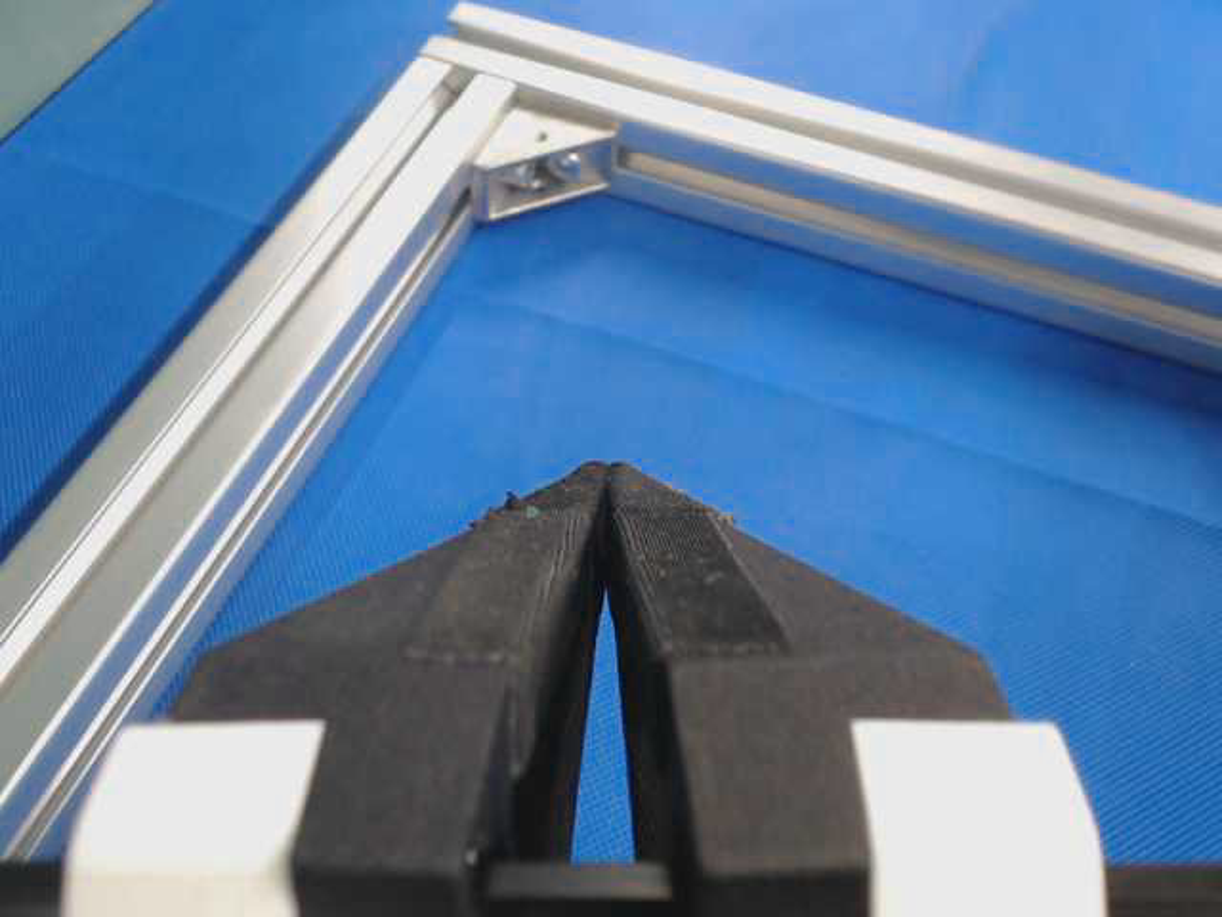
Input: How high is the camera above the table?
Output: 22.3 cm.
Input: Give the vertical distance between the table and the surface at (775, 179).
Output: 1.9 cm.
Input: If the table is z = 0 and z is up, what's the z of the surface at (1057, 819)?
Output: 17.1 cm.
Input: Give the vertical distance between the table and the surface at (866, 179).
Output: 2.8 cm.
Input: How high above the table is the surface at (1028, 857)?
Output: 17.1 cm.
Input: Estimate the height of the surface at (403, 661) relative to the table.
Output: 16.3 cm.
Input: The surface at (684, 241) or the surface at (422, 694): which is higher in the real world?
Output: The surface at (422, 694).
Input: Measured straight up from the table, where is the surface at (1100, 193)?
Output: 2.9 cm.
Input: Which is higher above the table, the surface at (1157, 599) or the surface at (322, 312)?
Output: The surface at (322, 312).
